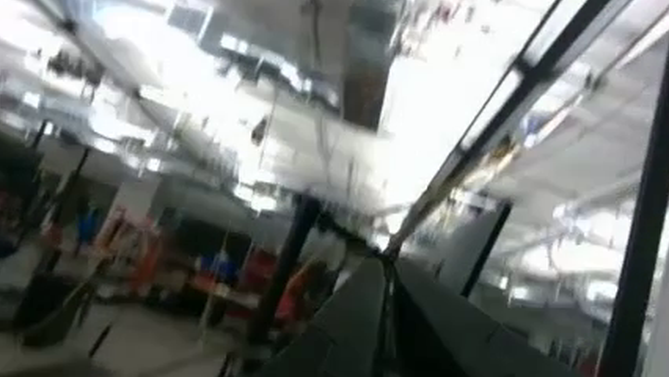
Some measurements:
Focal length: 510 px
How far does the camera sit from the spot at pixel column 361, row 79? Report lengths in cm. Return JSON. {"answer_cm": 331.7}
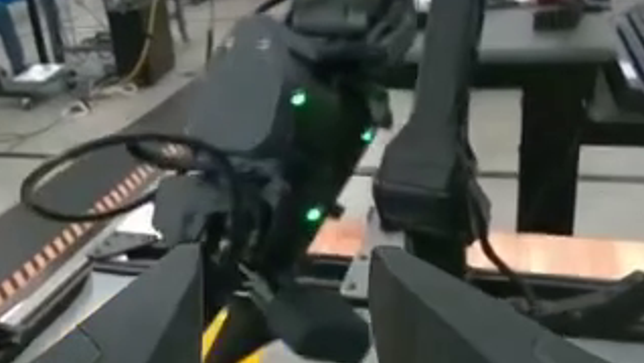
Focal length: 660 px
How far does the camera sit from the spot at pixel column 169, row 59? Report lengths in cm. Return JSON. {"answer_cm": 438.6}
